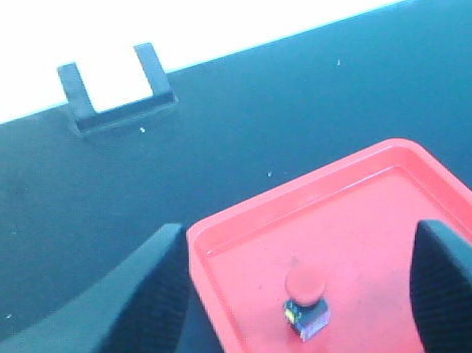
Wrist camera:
- What's the red button at <304, 281>'s width?
A. 3.5 centimetres
B. 16.6 centimetres
C. 36.0 centimetres
D. 7.6 centimetres
- A. 3.5 centimetres
- I want to know how far the red button at <304, 281> is from the camera.
A. 9.9 centimetres
B. 16.3 centimetres
C. 27.0 centimetres
D. 44.7 centimetres
- D. 44.7 centimetres
- Taking depth into account, what's the distance between the red button at <304, 281> and the tray at <344, 219>?
A. 1.5 centimetres
B. 3.3 centimetres
C. 15.6 centimetres
D. 7.2 centimetres
- C. 15.6 centimetres
